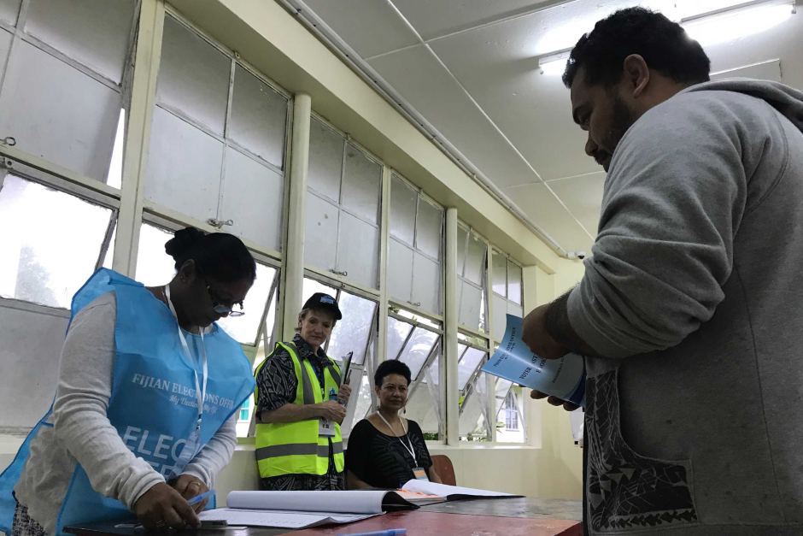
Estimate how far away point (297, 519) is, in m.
1.312
